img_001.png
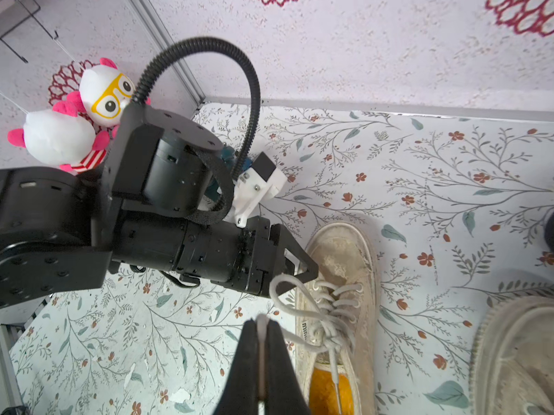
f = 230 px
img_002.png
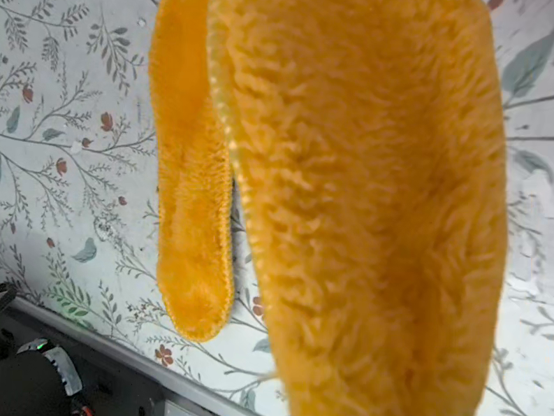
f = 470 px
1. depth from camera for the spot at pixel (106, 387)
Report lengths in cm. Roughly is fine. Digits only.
36
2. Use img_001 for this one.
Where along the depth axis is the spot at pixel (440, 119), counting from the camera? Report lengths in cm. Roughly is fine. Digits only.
39
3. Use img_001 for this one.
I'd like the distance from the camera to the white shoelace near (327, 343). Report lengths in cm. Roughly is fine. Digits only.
21
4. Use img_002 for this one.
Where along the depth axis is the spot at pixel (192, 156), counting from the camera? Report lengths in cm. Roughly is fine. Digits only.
28
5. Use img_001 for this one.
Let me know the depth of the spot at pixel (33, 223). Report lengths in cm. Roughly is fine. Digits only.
12
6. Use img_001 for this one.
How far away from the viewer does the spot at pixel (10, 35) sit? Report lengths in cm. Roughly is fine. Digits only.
38
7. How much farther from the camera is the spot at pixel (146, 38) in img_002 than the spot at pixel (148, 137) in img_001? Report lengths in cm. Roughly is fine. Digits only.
18
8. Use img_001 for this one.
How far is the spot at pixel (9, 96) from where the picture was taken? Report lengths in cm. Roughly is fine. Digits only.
41
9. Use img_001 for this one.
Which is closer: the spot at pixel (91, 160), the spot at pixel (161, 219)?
spot at pixel (161, 219)
